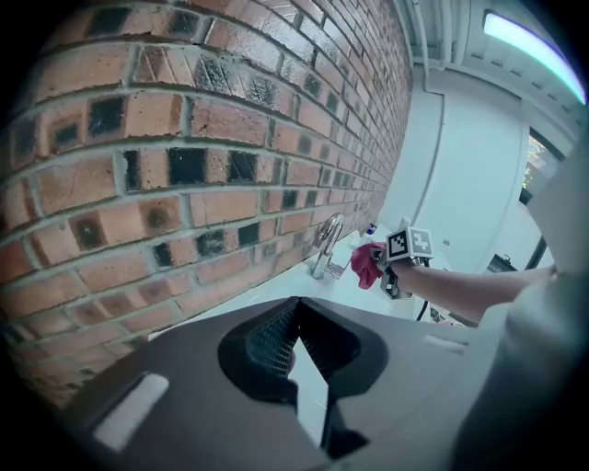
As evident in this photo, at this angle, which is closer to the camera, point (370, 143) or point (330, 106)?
point (330, 106)

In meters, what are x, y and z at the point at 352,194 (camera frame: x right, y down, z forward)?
(0.244, -0.169, 0.557)

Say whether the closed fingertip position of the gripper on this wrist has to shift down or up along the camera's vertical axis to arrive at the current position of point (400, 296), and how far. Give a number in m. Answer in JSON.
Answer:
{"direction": "down", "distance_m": 0.094}

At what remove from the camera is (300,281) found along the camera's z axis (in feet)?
1.403

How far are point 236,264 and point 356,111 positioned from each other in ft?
1.706

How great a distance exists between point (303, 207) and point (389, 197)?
137.6cm

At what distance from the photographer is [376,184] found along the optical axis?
0.798 m

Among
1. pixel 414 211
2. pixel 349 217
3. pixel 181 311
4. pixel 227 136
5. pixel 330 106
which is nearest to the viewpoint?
pixel 227 136

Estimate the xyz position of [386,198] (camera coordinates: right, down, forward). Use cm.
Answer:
(96.2, -37.9, 129.0)

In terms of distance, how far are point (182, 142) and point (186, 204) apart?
0.254 feet

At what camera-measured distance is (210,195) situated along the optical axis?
6.76 inches

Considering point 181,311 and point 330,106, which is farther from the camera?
point 330,106

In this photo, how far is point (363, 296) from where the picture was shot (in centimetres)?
46.8

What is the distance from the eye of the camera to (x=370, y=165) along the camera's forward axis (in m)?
0.568

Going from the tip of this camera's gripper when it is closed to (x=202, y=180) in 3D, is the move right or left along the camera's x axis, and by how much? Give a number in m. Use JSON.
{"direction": "left", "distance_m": 0.129}

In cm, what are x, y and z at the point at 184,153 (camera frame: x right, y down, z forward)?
(-12.9, -9.4, 12.3)

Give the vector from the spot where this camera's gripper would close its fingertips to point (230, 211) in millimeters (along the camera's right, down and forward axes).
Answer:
(-111, -90, 97)

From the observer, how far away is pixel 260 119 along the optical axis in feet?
0.544

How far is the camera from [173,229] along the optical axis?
151 mm

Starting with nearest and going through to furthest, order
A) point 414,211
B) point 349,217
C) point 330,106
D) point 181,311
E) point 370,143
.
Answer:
point 181,311, point 330,106, point 370,143, point 349,217, point 414,211

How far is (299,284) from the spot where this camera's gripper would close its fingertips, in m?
0.323

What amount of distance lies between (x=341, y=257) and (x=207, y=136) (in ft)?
2.025

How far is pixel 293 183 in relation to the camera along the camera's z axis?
0.279m

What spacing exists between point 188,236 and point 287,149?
218mm

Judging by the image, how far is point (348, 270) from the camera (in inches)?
21.77

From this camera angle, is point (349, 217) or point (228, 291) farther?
point (349, 217)

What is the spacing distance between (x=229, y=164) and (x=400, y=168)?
5.231 feet
